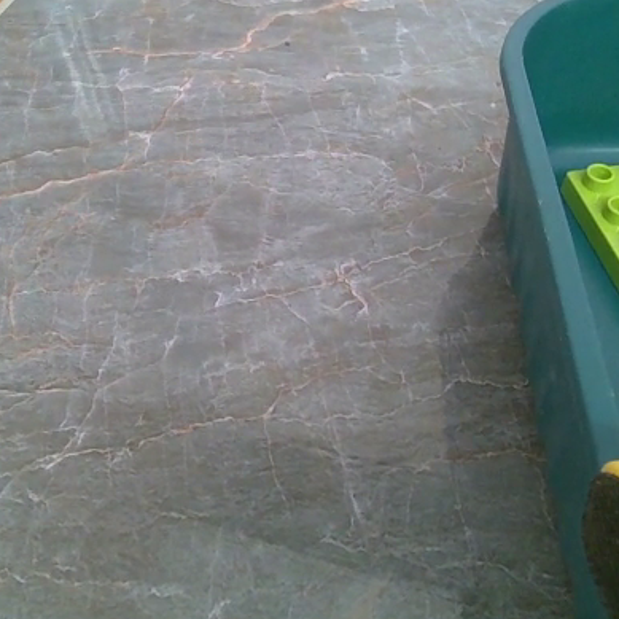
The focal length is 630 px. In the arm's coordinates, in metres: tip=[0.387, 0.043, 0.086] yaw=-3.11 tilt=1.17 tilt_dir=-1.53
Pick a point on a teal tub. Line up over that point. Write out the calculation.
Teal tub: pixel (537, 194)
Where the gripper would land: (292, 609)
Gap right in the image ≈ 0.059 m
Gap up in the image ≈ 0.071 m
Image right, in the arm's axes = (cos(yaw), sin(yaw)) = (cos(-3.11), sin(-3.11)) = (-1.000, -0.032)
Image up, in the arm's axes = (-sin(yaw), cos(yaw)) = (0.032, -1.000)
Move = gap right × image right + gap up × image up = 0.059 × (-1.000, -0.032) + 0.071 × (0.032, -1.000) = (-0.057, -0.073) m
Target = tip + move = (0.387, 0.043) + (-0.057, -0.073) = (0.330, -0.030) m
Distance to move = √((-0.057)² + (-0.073)²) = 0.093 m
Lined up before the move (within 0.02 m)? 0.093 ≥ 0.02, so no
